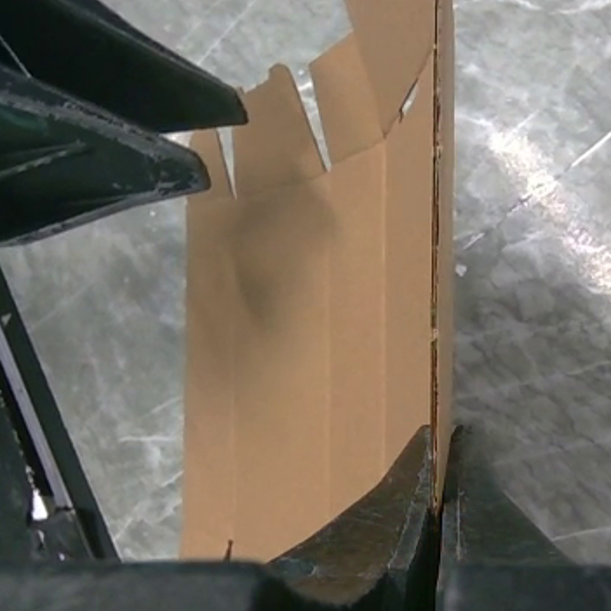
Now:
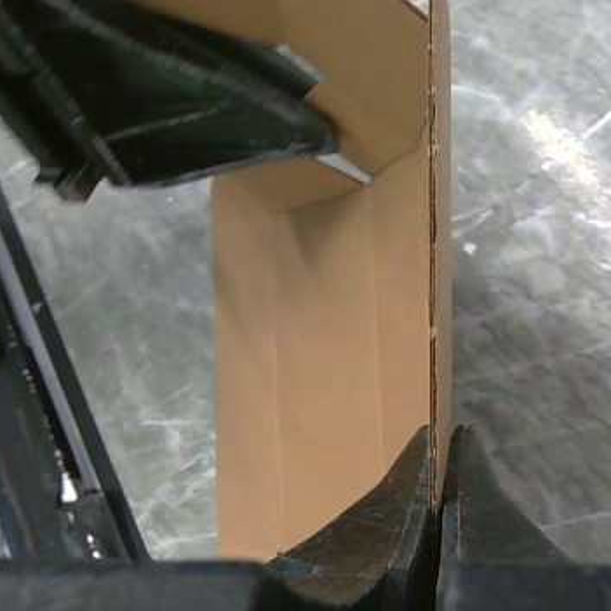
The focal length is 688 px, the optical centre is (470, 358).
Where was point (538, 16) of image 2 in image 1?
[529, 47]
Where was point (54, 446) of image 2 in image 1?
[24, 462]
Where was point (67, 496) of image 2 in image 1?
[37, 514]
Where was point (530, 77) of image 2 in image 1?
[521, 105]
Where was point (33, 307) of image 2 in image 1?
[2, 319]
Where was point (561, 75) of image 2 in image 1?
[551, 105]
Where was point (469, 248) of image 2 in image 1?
[460, 269]
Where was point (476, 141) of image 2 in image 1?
[468, 166]
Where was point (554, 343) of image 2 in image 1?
[543, 364]
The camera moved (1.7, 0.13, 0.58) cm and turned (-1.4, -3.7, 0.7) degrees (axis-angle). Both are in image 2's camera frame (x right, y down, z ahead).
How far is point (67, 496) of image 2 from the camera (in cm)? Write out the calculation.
Same point in image 1: (37, 514)
Lens distortion: small
Corrected for the turn = (37, 514) rotated by (1.4, 3.7, -0.7) degrees = (100, 496)
Parallax in x = 100 - 67 = 33 px
Pixels from centre = 100 - 470 = -370 px
Depth = (focal length × move right - pixels from centre × move ahead) / parallax = (688 × 1.7 - (-370) × 0.58) / 33 = (1169.6 - (-214.6)) / 33 = 1384.2 / 33 = 41.9 cm
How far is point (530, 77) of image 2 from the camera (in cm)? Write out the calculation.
Same point in image 1: (521, 105)
Lens distortion: small
Corrected for the turn = (521, 105) rotated by (1.4, 3.7, -0.7) degrees = (563, 83)
Parallax in x = 563 - 530 = 33 px
Pixels from centre = 563 - 470 = 93 px
Depth = (focal length × move right - pixels from centre × move ahead) / parallax = (688 × 1.7 - 93 × 0.58) / 33 = (1169.6 - 53.94) / 33 = 1115.66 / 33 = 33.8 cm
